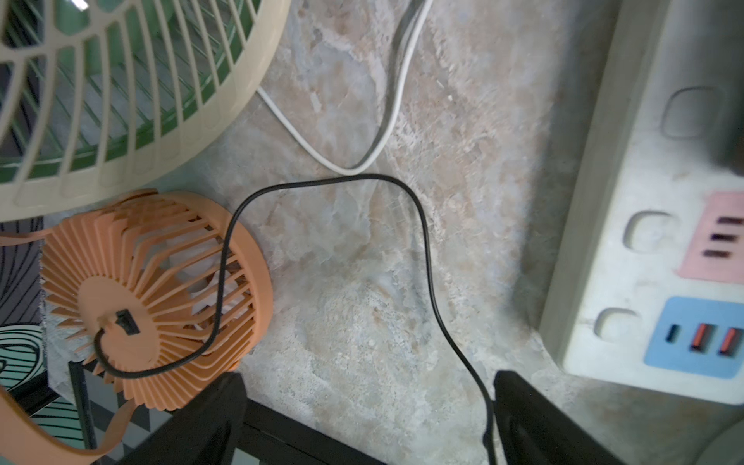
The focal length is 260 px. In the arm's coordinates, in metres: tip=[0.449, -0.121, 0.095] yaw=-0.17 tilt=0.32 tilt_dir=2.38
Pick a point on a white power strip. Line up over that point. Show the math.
White power strip: at (641, 323)
Where the gripper would land: (401, 281)
Error right in the picture: about 0.111 m
Error up in the picture: about 0.007 m (as if seen from straight overhead; perspective puts the point's pixel below the landing spot)
Picture right, in the arm's axes = (cos(yaw), sin(yaw)) = (cos(-0.17), sin(-0.17)) = (0.986, -0.169)
Picture up, in the arm's axes = (-sin(yaw), cos(yaw)) = (0.169, 0.986)
Move = error right * picture right + error up * picture up = 0.111 * (0.986, -0.169) + 0.007 * (0.169, 0.986) = (0.111, -0.012) m
Goal = tip + move = (0.449, -0.121) + (0.111, -0.012) = (0.560, -0.133) m
Distance to move = sqrt(0.111^2 + (-0.012)^2) = 0.112 m
Lined up already (within 0.02 m)? 0.112 >= 0.02, so no
